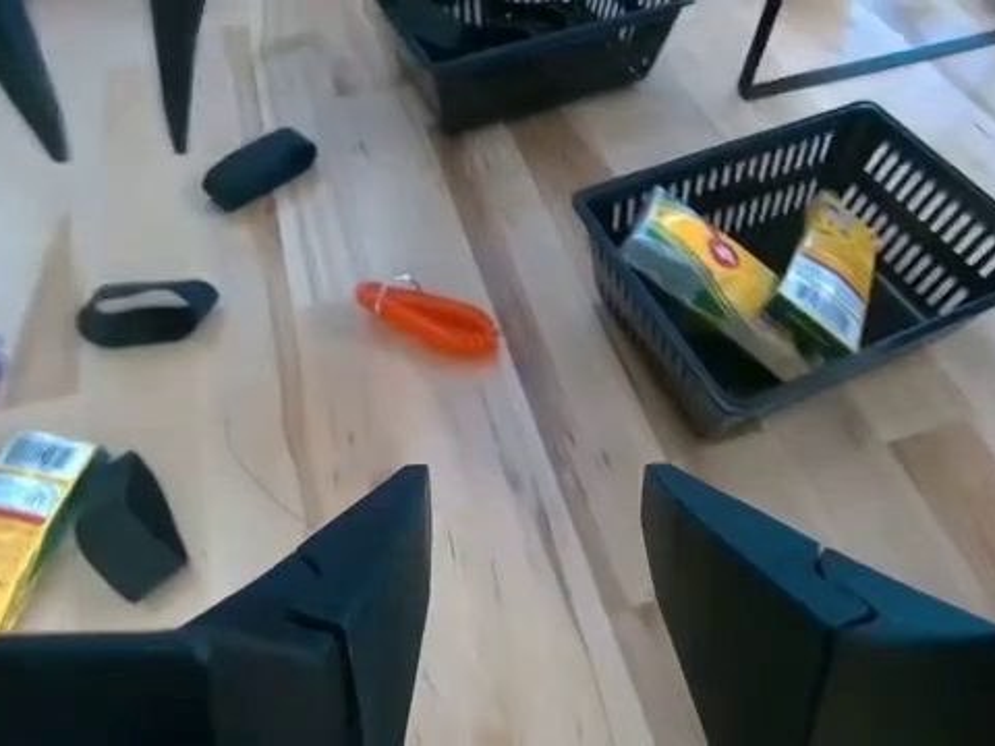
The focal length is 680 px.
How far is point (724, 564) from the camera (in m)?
0.078
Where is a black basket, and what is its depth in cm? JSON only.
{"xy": [962, 257], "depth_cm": 27.9}
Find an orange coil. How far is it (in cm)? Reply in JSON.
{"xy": [438, 320], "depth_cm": 29.4}
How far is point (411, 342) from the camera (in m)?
0.298
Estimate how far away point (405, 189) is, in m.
0.352
